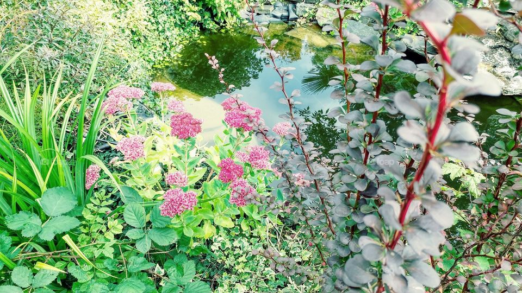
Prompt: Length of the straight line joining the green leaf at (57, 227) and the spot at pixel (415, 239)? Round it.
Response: 0.73 m.

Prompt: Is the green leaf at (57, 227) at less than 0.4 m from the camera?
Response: No.

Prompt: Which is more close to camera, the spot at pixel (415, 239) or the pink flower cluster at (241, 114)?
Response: The spot at pixel (415, 239).

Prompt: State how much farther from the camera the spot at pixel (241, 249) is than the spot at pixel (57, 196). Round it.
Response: 0.14 m.

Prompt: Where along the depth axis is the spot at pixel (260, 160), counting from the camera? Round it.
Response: 0.89 m.

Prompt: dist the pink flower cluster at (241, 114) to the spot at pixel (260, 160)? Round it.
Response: 0.13 m.

